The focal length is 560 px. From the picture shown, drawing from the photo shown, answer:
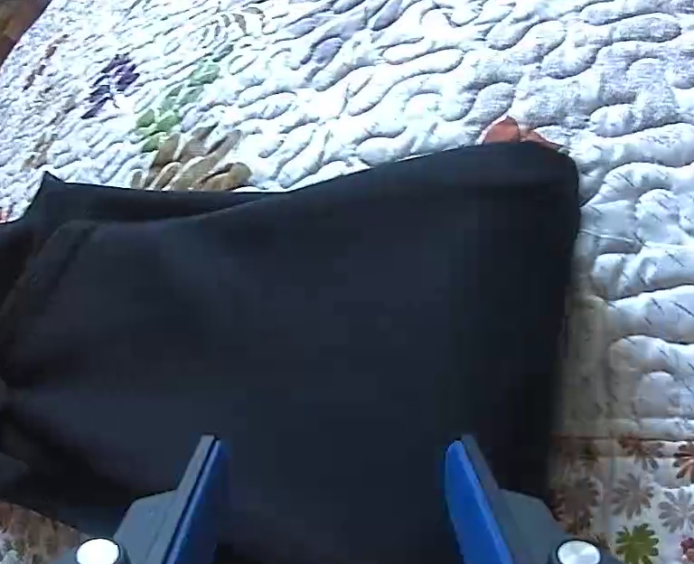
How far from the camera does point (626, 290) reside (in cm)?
17.2

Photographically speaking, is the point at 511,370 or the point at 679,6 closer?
the point at 511,370

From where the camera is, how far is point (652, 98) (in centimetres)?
18.7

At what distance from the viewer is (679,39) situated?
0.191 m

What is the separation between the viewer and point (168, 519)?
0.086m

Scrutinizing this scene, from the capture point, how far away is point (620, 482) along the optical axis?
0.493 ft

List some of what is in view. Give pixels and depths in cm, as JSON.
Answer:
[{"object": "pants", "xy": [286, 308], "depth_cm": 19.9}]

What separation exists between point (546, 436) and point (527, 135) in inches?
4.67

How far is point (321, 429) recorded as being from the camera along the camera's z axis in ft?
0.564

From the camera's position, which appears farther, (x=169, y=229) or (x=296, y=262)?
(x=169, y=229)

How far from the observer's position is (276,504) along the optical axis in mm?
164

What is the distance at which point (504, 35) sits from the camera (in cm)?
24.1

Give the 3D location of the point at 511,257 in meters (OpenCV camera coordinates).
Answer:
(0.053, -0.008, 0.175)

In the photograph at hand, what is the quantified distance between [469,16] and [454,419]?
20.8cm

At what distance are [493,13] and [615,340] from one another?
177 mm

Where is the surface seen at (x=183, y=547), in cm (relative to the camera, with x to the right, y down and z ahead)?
(-2.7, 4.4, 8.1)

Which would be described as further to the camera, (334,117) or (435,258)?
(334,117)

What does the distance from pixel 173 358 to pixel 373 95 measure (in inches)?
6.19
